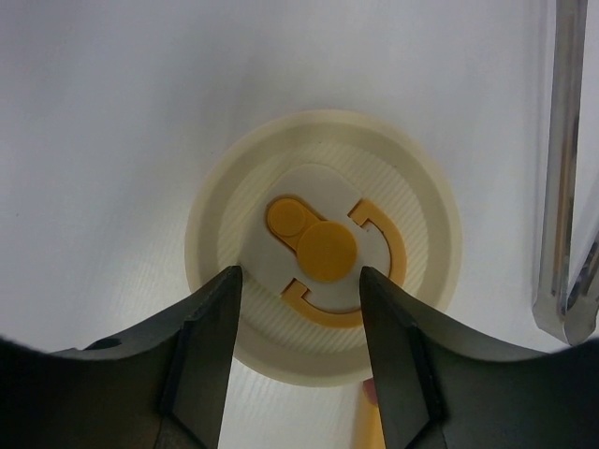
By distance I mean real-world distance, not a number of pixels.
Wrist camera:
pixel (250,140) ↔ pixel (230,354) distance: 80 mm
pixel (340,410) ↔ pixel (363,92) distance: 192 mm
range to pixel (340,410): 226 mm
pixel (363,92) range from camera: 210 mm
pixel (381,62) ↔ pixel (559,275) distance: 162 mm
